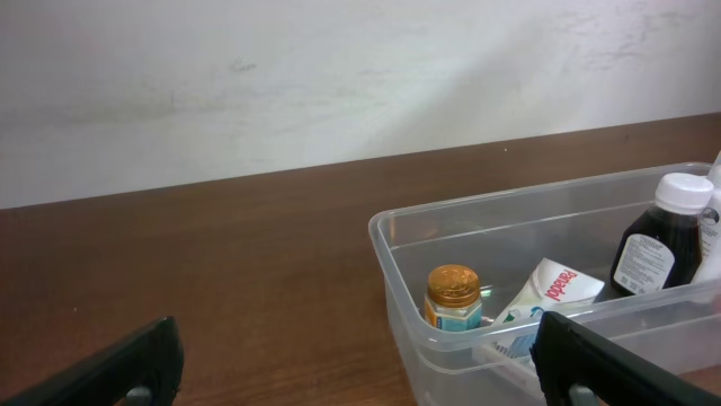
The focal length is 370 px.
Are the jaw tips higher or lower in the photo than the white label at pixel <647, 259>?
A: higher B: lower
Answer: B: lower
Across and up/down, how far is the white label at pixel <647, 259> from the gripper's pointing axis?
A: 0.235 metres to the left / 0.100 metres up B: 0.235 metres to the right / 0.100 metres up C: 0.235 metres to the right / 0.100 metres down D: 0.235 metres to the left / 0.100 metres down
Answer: C: 0.235 metres to the right / 0.100 metres down
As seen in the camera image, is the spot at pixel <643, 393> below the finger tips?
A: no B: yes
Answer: B: yes
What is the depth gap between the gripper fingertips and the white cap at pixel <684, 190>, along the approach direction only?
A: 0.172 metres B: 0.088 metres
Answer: A: 0.172 metres
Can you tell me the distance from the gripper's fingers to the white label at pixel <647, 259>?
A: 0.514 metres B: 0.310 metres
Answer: B: 0.310 metres
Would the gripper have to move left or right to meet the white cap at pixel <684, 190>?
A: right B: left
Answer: A: right
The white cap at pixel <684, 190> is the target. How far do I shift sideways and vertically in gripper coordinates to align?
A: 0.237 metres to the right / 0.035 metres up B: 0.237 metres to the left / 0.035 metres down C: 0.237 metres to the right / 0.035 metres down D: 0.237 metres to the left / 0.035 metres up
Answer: C: 0.237 metres to the right / 0.035 metres down
